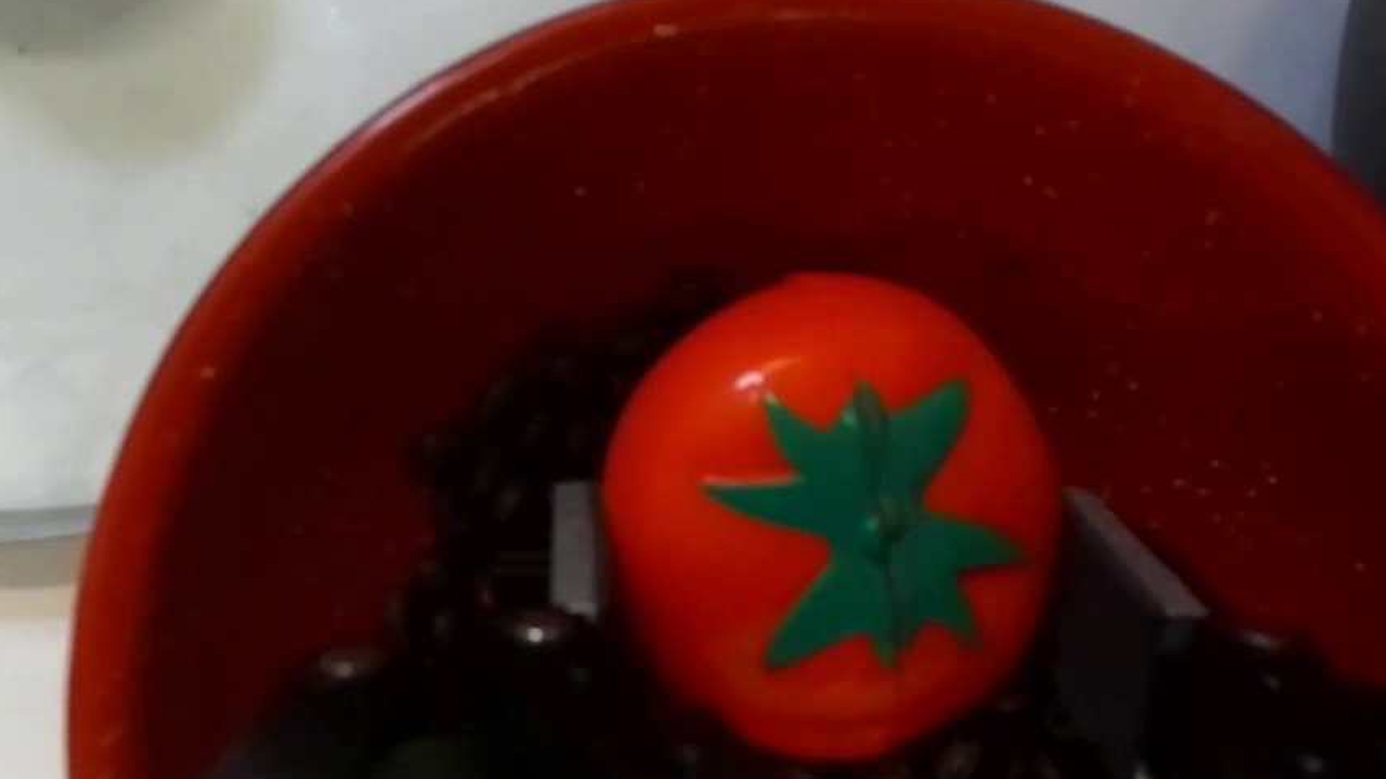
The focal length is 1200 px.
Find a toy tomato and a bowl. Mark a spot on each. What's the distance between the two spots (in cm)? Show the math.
Toy tomato: at (827, 488), depth ≈ 13.7 cm
Bowl: at (907, 129), depth ≈ 14.1 cm
Offset across the image ≈ 4.3 cm
Depth offset = 14.1 − 13.7 = 0.4 cm
Straight-line distance = √(offset across the image² + depth offset²) = √(4.3² + 0.4²) = 4.3 cm
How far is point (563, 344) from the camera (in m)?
0.167
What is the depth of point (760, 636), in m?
0.139
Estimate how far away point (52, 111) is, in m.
0.193
